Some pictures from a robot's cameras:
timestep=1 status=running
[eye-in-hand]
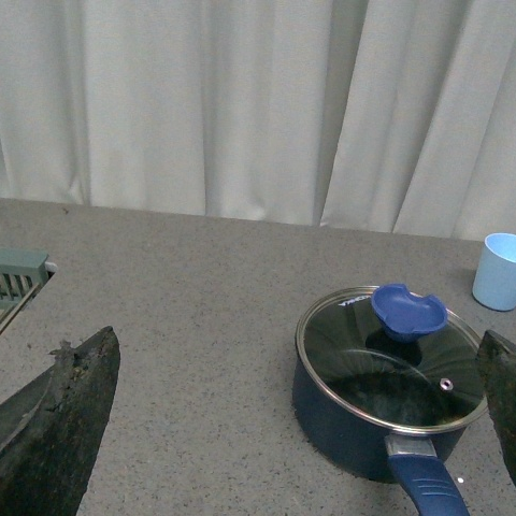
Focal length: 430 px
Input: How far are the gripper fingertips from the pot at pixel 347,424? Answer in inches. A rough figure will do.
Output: 10 in.
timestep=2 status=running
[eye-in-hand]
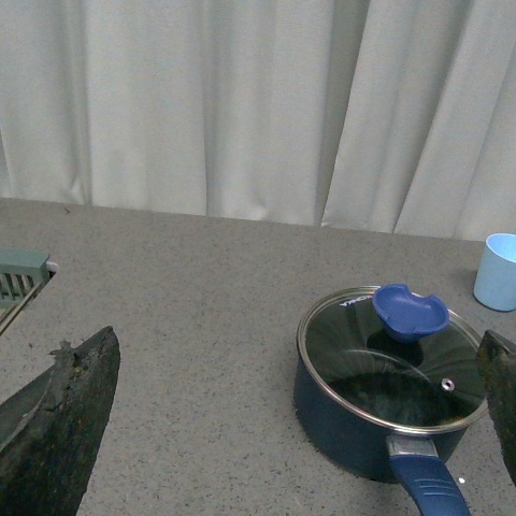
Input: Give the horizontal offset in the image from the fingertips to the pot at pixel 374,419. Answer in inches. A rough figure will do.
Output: Right: 3 in.
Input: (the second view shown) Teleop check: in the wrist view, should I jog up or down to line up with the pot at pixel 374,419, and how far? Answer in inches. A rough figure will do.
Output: Down: 7 in.
